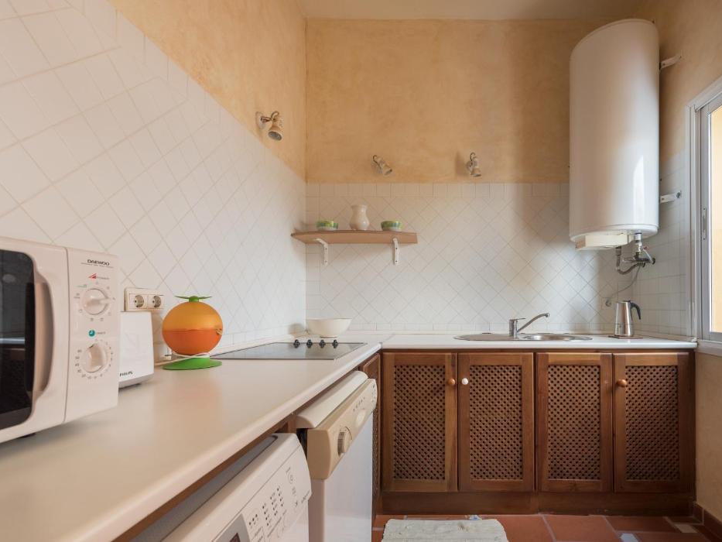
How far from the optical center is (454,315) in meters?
3.02

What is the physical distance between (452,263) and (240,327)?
5.06ft

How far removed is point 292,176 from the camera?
9.18ft

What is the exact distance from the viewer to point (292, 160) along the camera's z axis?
9.21 feet

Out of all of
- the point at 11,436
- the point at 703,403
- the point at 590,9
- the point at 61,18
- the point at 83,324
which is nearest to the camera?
the point at 11,436

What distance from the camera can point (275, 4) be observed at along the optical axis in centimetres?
252

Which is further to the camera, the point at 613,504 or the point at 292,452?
the point at 613,504

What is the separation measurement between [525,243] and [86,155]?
2.56 meters

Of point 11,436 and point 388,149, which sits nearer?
point 11,436

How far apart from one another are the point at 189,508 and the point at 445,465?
197 cm

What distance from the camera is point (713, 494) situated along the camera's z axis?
216 centimetres

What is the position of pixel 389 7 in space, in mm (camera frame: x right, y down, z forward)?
(182, -1685, 2991)

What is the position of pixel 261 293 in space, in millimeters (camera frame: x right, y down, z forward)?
(-481, 107, 2265)

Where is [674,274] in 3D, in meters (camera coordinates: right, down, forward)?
(1.65, 0.02, 2.48)

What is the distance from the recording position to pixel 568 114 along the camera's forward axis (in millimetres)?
3047

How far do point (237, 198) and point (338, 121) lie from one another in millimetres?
1386

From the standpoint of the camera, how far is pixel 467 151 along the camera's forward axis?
308 cm

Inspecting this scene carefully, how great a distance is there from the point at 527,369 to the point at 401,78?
2024 millimetres

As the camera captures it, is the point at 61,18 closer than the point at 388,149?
Yes

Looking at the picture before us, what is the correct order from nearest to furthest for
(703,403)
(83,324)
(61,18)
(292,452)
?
(83,324)
(292,452)
(61,18)
(703,403)

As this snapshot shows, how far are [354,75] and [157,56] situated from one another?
1892 millimetres

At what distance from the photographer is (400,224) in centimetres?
286

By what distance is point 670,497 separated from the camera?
2.29 meters
